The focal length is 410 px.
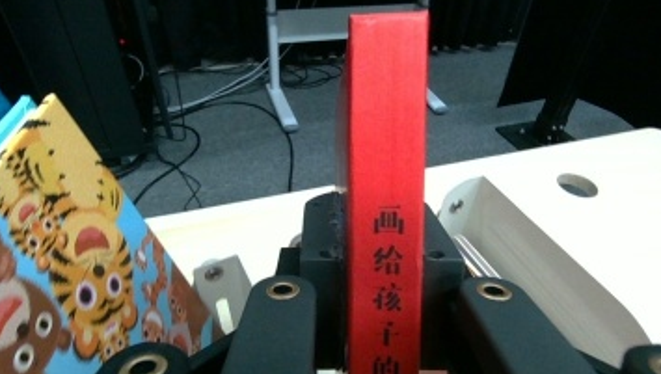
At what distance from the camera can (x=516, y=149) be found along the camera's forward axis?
5.716 ft

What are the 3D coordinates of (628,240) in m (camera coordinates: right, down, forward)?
(0.333, 0.060, 0.449)

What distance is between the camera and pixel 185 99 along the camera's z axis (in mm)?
1967

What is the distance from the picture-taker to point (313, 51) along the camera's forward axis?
7.906ft

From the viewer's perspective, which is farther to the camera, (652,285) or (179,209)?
(179,209)

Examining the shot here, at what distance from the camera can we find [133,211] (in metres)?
0.161

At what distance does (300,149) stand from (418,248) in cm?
163.3

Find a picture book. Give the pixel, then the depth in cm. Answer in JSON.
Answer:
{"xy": [53, 283], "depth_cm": 11.0}

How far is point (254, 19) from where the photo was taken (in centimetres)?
219.3

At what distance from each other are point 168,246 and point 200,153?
1295 millimetres

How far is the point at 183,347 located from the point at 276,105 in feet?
5.810

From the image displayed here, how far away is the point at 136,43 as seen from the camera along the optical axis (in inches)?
67.69

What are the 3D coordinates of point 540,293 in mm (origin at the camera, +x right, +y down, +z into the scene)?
(113, 57, 216)

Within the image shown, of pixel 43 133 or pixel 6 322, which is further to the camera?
pixel 43 133

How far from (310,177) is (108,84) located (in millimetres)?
732

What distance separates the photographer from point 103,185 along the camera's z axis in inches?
5.67

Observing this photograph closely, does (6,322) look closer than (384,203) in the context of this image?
No

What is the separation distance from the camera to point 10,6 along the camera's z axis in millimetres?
1047
